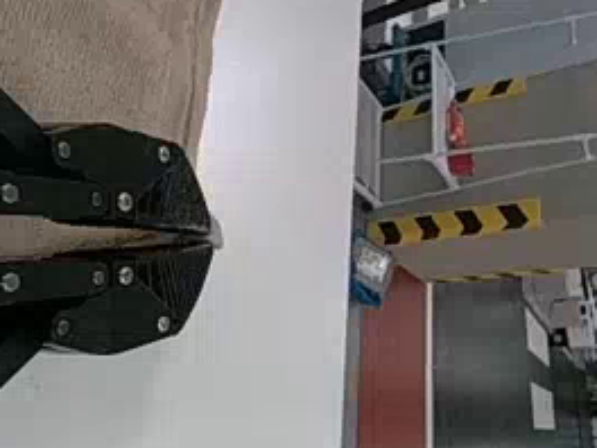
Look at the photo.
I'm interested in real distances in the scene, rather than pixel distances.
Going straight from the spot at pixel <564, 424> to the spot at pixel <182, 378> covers 9.49 m.
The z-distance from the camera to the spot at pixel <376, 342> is 2.32 m.
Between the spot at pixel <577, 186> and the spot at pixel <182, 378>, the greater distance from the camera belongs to the spot at pixel <577, 186>.
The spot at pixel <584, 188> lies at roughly 1.79 m from the camera.
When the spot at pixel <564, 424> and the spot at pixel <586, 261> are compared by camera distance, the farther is the spot at pixel <564, 424>.
